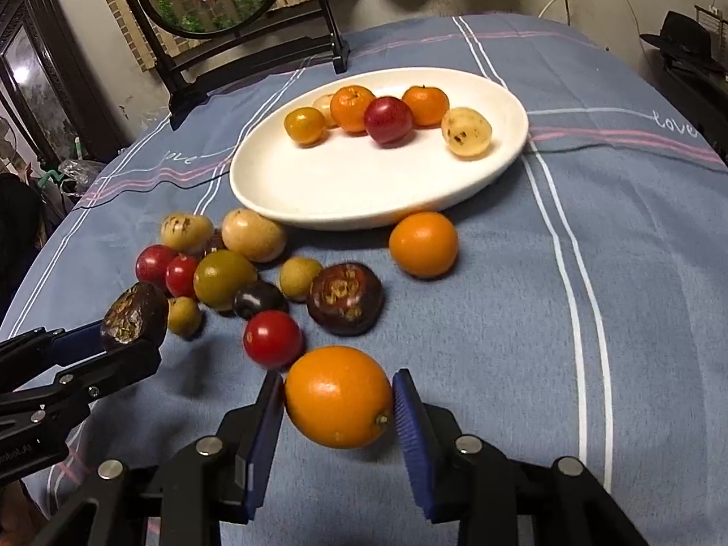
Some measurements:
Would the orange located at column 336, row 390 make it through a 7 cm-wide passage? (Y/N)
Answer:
Y.
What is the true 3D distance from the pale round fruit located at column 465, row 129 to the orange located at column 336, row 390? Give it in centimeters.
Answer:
20.8
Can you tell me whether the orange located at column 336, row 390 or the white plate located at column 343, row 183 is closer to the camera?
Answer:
orange
